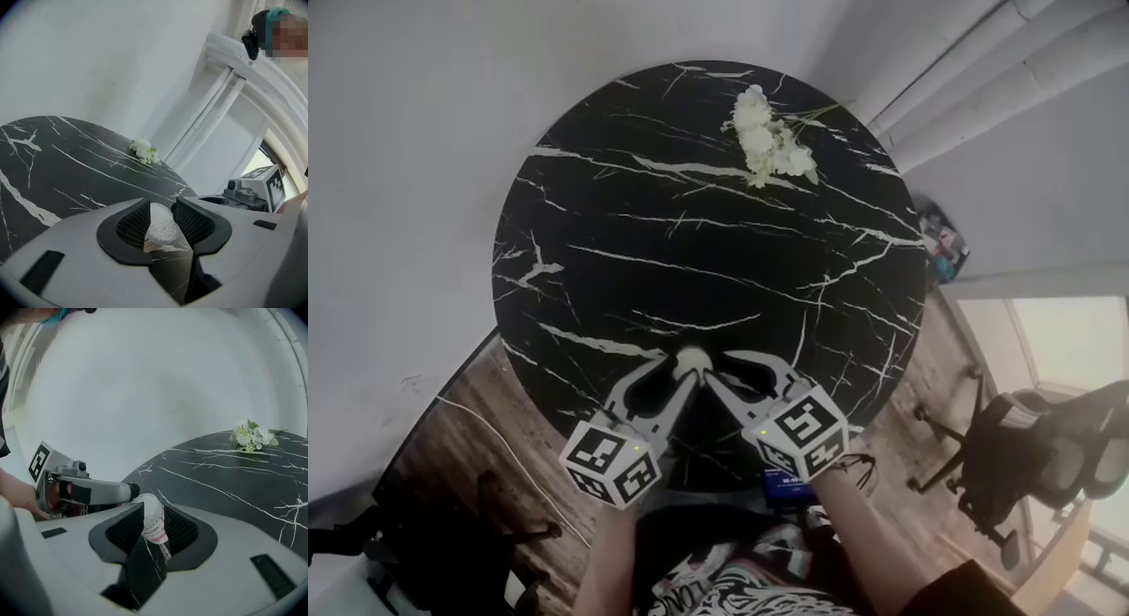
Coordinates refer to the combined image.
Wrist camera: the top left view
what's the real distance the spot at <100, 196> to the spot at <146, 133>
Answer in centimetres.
81.0 cm.
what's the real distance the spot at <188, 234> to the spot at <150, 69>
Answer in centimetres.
69.4 cm.
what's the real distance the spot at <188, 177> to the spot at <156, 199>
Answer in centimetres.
80.9 cm.
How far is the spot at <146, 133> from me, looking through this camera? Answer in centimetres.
90.8 cm.
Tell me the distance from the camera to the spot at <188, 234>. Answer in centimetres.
7.1 cm.
